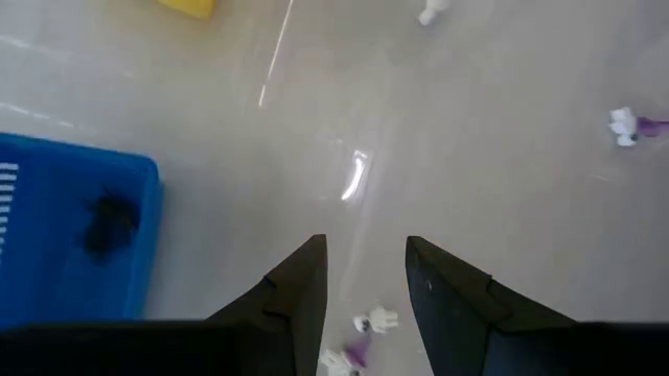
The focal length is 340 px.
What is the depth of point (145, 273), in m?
0.218
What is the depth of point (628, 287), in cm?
31.8
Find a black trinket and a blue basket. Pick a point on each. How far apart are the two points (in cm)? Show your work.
Black trinket: pixel (110, 220), depth ~ 23.5 cm
Blue basket: pixel (63, 240), depth ~ 23.2 cm
Gap across the image ~ 3.4 cm
Depth gap = 23.5 - 23.2 = 0.3 cm
Total distance = sqrt(gap across the image**2 + depth gap**2) = sqrt(3.4**2 + 0.3**2) = 3.4 cm
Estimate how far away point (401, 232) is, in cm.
27.8
